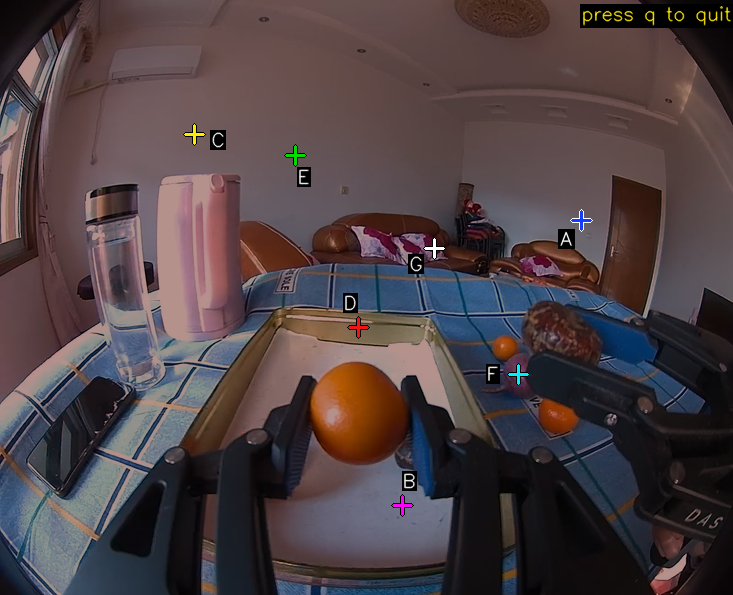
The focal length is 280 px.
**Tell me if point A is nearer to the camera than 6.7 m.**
Yes

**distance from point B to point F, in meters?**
0.18

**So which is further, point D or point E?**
point E

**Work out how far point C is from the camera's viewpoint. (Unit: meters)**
1.65

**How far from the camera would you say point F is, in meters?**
0.26

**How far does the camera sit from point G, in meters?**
3.09

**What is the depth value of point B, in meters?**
0.15

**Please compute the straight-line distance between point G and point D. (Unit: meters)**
2.98

